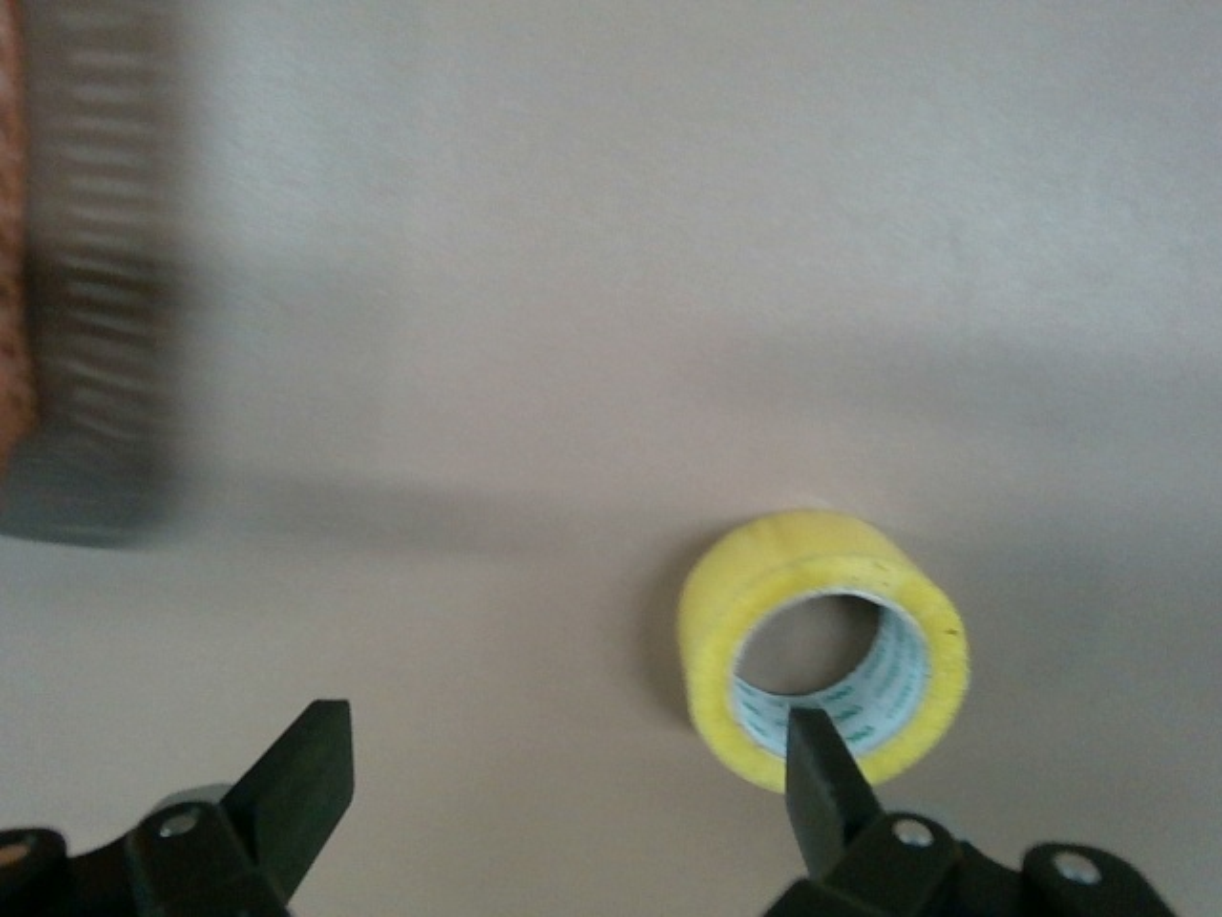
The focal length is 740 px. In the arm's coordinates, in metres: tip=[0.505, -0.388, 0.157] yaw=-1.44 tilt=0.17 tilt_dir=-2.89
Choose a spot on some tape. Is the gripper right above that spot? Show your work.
Tape: at (823, 646)
Spot straight below the gripper: (584, 520)
Gap right in the image ≈ 0.106 m
Gap up in the image ≈ -0.063 m
Image right, in the arm's axes = (cos(yaw), sin(yaw)) = (cos(-1.44), sin(-1.44)) = (0.130, -0.991)
Image up, in the arm's axes = (-sin(yaw), cos(yaw)) = (0.991, 0.130)
Move = gap right × image right + gap up × image up = 0.106 × (0.130, -0.991) + (-0.063) × (0.991, 0.130) = (-0.049, -0.113) m
New position = tip + move = (0.505, -0.388) + (-0.049, -0.113) = (0.456, -0.501) m
Length of the move = √((-0.049)² + (-0.113)²) = 0.123 m
Lined up (within 0.02 m)? 0.123 ≥ 0.02, so no
